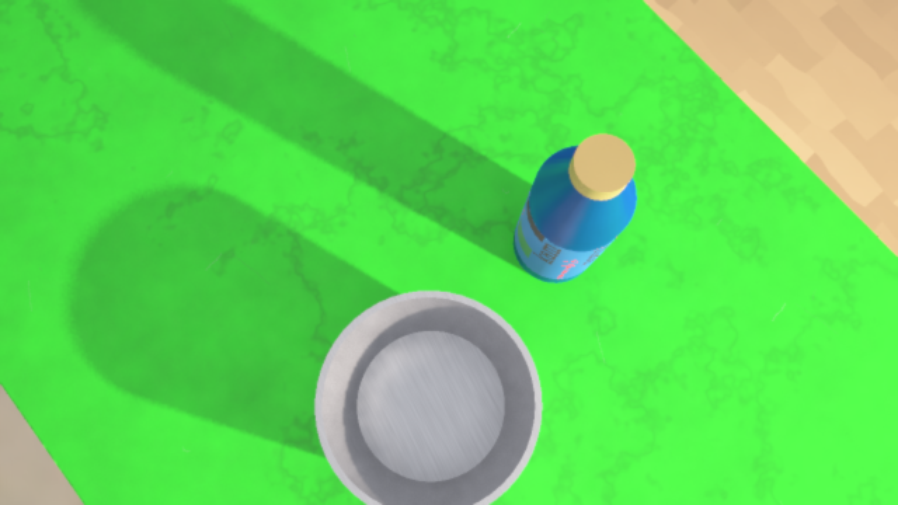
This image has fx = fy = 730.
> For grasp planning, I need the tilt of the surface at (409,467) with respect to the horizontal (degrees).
~1 degree.
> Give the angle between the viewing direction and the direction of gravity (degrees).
~13 degrees.
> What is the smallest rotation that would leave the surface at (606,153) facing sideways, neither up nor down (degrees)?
~90 degrees.
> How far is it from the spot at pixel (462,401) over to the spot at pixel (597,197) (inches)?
~7.6 inches.
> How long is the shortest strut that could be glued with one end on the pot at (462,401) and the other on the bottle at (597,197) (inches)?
~1.9 inches.
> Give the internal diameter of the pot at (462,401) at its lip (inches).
~4.8 inches.
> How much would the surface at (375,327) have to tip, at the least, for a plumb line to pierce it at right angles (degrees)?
~81 degrees.
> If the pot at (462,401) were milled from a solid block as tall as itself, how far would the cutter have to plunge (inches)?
~2.8 inches.
